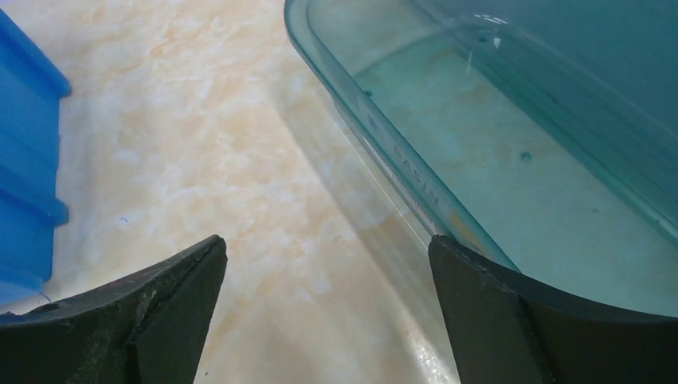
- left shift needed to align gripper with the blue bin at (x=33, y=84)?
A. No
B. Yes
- B
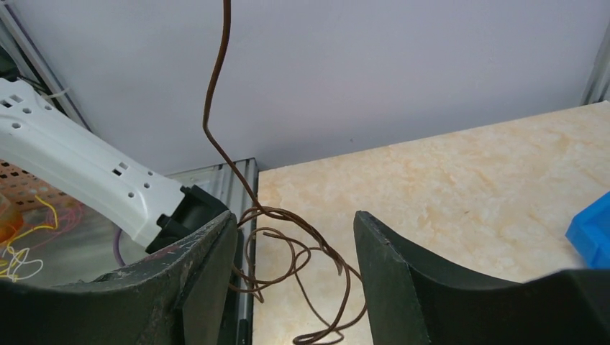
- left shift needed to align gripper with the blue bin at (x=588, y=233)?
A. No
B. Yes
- A
